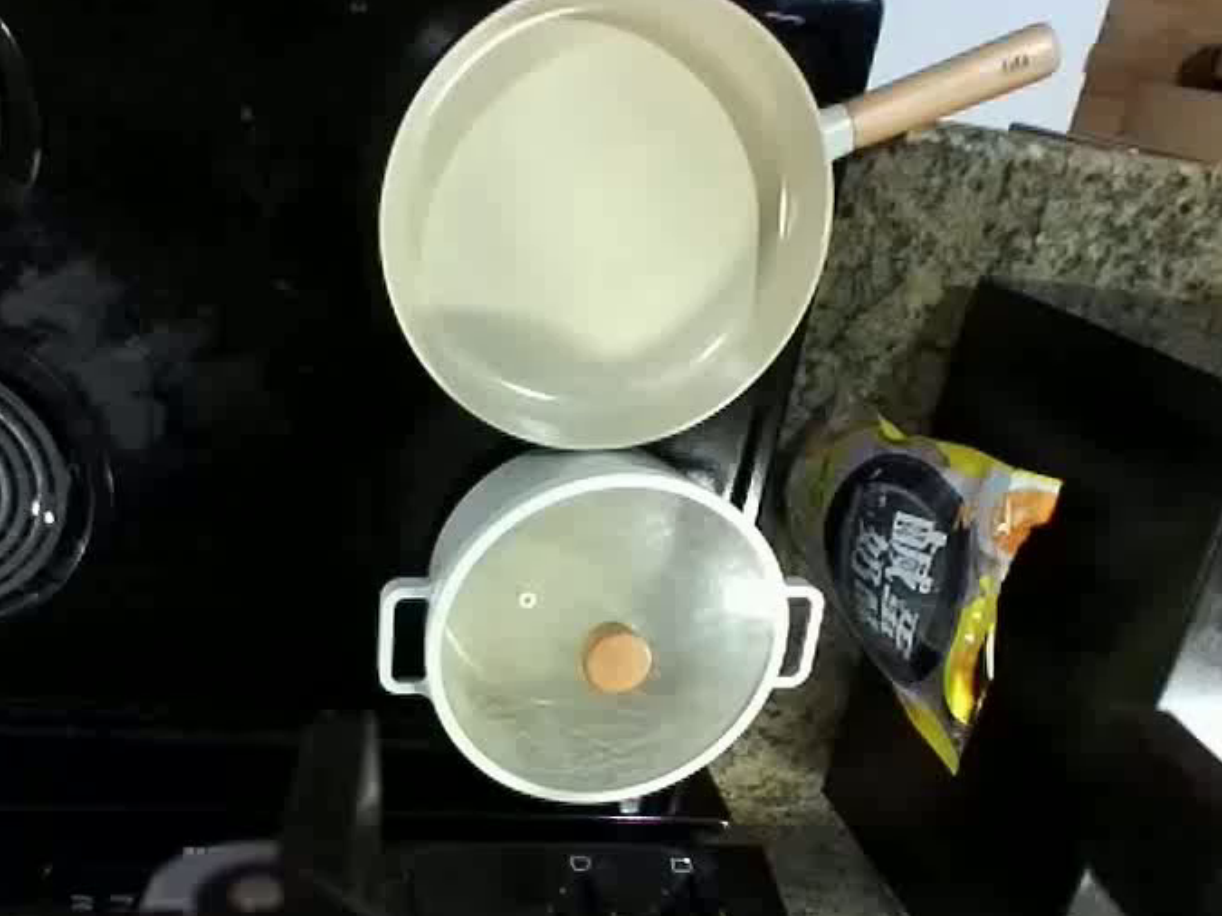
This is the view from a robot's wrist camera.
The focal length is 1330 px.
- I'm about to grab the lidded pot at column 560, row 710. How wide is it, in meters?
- Something like 0.238 m.
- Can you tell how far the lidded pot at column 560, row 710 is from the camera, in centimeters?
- It's 90.7 cm away.
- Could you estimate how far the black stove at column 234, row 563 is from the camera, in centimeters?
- The black stove at column 234, row 563 sits about 93.1 cm away.
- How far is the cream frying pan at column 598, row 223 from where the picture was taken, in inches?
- Approximately 33.4 in.
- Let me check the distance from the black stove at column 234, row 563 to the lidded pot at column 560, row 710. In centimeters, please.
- Roughly 25.0 cm in a straight line.
